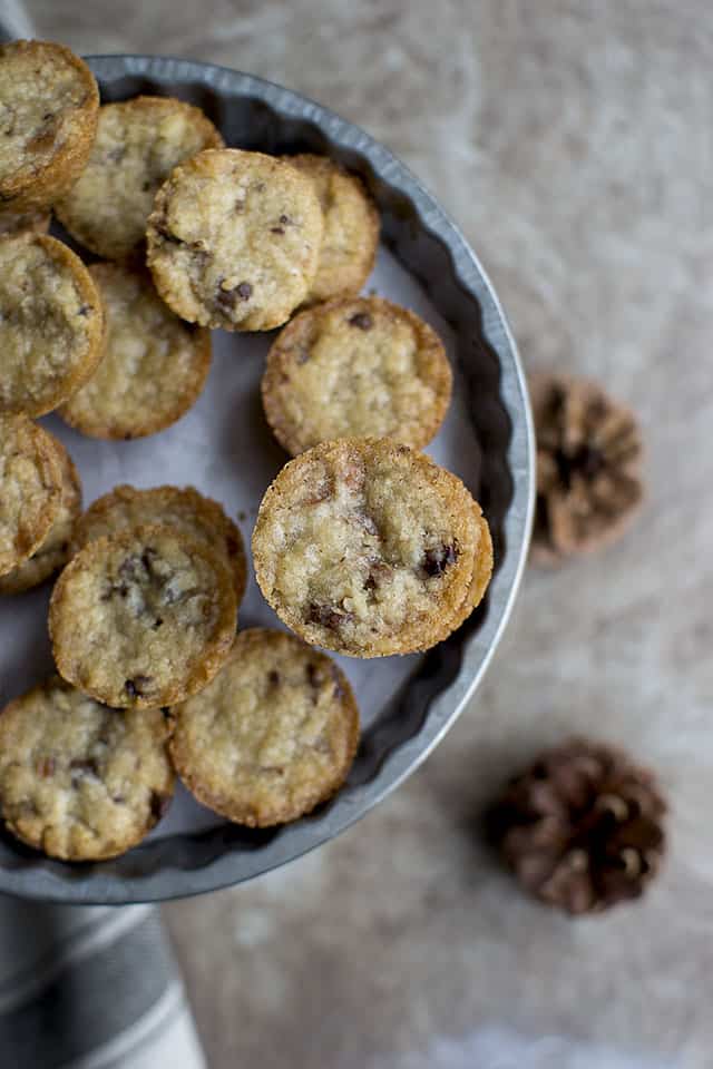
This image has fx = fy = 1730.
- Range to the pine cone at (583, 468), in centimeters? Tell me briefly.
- Along the camera's viewing axis, the pine cone at (583, 468) is 45.1 centimeters out.
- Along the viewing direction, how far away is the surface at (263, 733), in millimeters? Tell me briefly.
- The depth of the surface at (263, 733) is 379 millimeters.
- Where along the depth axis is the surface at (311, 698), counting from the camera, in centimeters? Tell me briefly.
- The z-distance from the camera to the surface at (311, 698) is 37.9 centimeters.
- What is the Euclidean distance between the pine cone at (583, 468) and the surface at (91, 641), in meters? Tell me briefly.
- The pine cone at (583, 468) and the surface at (91, 641) sit about 0.149 meters from each other.
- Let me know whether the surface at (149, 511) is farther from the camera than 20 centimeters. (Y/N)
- Y
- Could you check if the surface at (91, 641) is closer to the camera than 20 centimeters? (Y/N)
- N
